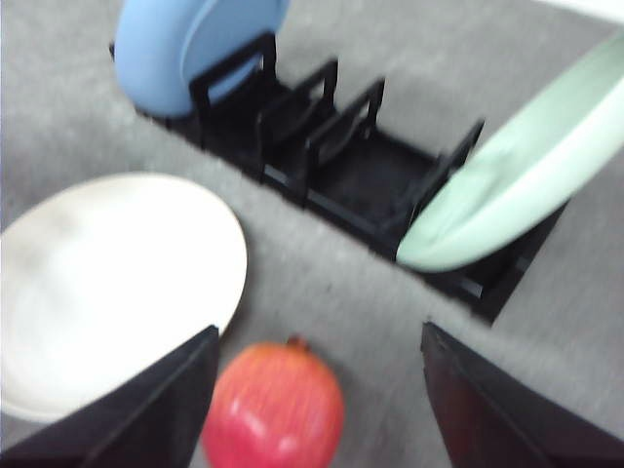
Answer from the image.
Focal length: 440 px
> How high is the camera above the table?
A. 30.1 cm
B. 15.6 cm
A.
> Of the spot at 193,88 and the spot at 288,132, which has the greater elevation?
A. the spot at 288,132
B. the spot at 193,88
B.
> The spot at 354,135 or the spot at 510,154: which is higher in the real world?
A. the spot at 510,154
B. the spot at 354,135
A.
